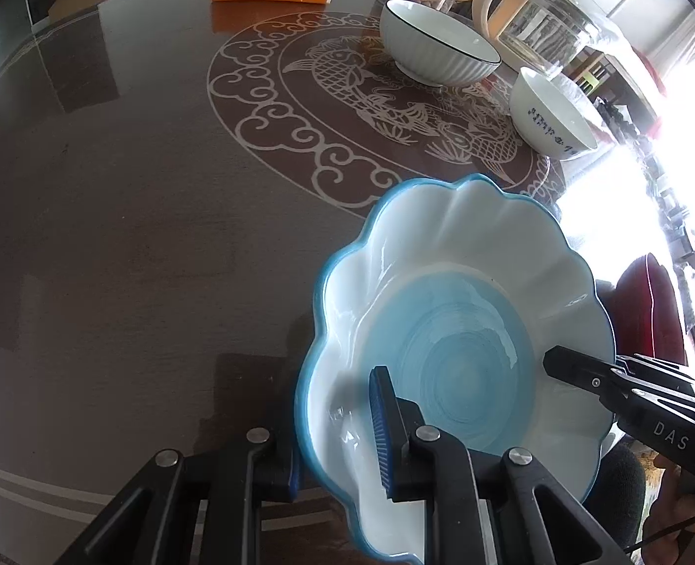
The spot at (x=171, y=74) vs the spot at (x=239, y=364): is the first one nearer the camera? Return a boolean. False
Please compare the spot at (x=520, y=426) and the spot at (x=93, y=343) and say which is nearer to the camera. The nearer one is the spot at (x=93, y=343).
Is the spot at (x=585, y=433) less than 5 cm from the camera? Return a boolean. False
